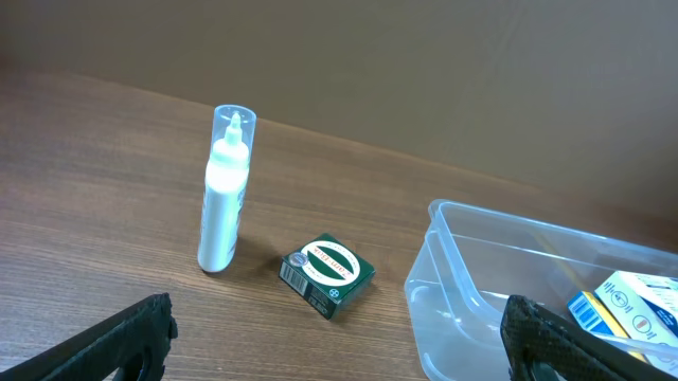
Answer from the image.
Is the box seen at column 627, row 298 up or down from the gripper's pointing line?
It's down in the gripper's frame.

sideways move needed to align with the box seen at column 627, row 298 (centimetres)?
27.6 cm to the right.

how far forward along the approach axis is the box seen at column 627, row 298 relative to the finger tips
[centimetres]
Roughly 17.7 cm ahead of the tips.

